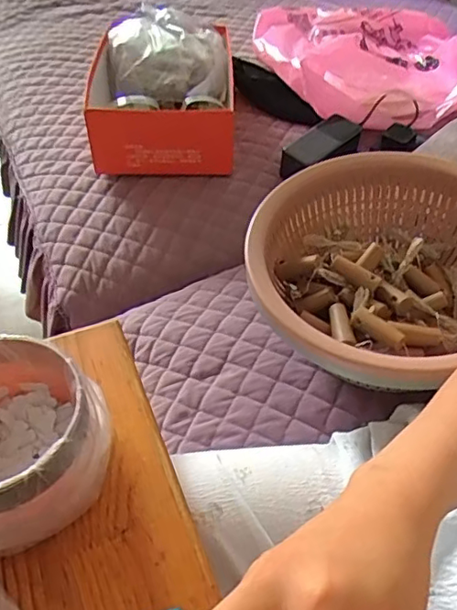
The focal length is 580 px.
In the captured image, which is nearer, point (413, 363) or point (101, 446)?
point (101, 446)

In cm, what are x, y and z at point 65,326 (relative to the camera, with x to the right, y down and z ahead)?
(-20.2, 2.6, 73.9)

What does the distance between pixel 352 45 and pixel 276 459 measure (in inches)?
28.82

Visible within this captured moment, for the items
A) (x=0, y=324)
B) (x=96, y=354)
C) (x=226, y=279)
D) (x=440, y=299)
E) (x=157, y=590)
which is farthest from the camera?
(x=0, y=324)

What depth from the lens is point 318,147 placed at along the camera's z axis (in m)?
0.79

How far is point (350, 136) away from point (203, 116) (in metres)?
0.21

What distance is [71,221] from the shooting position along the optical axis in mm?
783

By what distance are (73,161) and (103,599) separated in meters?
0.65

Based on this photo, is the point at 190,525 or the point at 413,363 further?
the point at 413,363

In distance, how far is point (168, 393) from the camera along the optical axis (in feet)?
1.98

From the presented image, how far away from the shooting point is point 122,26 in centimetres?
84.3

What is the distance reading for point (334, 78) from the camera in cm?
84.0

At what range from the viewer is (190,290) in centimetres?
70.1

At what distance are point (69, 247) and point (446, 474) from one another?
59.8 centimetres

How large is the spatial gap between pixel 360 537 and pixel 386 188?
1.547ft

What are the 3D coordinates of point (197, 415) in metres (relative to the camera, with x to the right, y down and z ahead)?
(-0.030, 0.109, 0.575)

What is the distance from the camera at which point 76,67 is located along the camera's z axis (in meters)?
1.05

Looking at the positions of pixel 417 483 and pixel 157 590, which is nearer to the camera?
pixel 417 483

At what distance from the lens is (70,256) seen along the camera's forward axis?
2.474 feet

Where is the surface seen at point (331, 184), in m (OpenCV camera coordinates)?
(0.112, -0.130, 0.614)

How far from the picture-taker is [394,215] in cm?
64.6

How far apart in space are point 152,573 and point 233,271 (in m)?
0.41

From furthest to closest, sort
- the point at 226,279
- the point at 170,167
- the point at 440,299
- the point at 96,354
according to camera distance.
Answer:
the point at 170,167 > the point at 226,279 > the point at 440,299 > the point at 96,354
